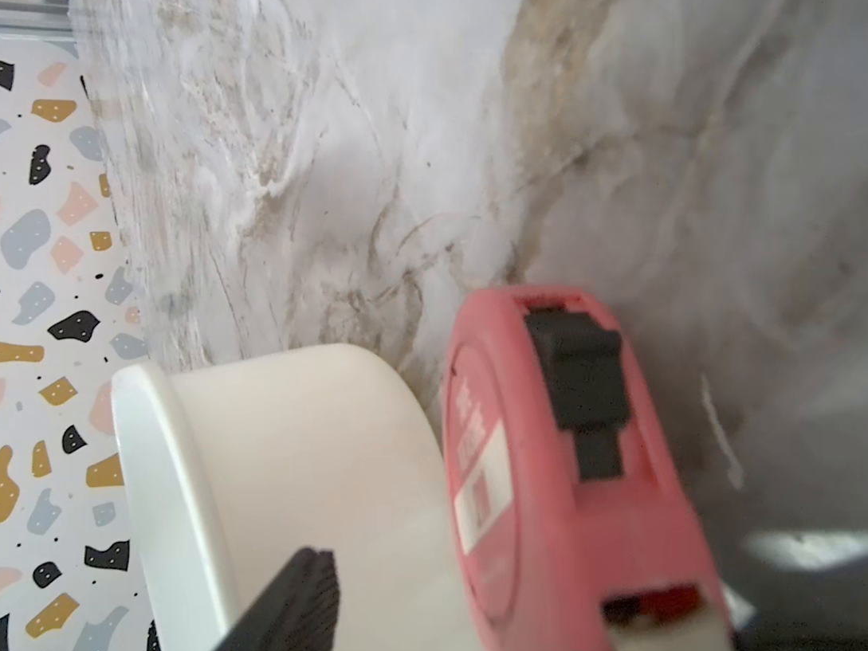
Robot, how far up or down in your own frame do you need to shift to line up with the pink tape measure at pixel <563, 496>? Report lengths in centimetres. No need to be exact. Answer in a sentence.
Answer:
Moving 3 centimeters up aligns it.
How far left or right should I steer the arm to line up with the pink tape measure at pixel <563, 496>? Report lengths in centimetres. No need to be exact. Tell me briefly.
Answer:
About 1 centimeter right, I think.
